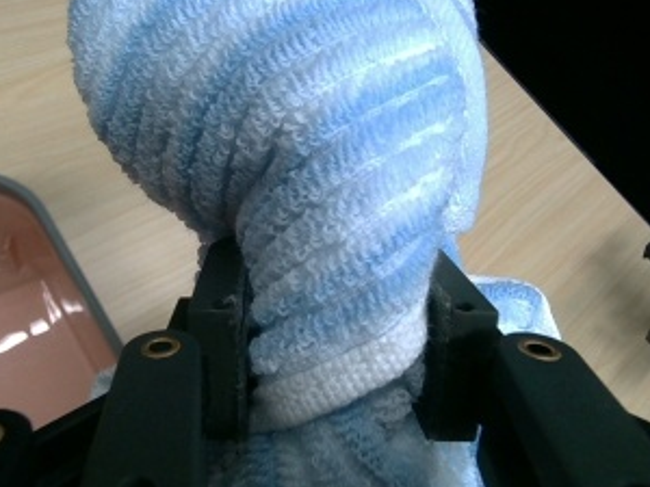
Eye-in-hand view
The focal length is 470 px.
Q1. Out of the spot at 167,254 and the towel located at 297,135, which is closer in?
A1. towel located at 297,135

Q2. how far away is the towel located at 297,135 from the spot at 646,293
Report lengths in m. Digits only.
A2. 0.532

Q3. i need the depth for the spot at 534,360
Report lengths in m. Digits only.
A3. 0.071

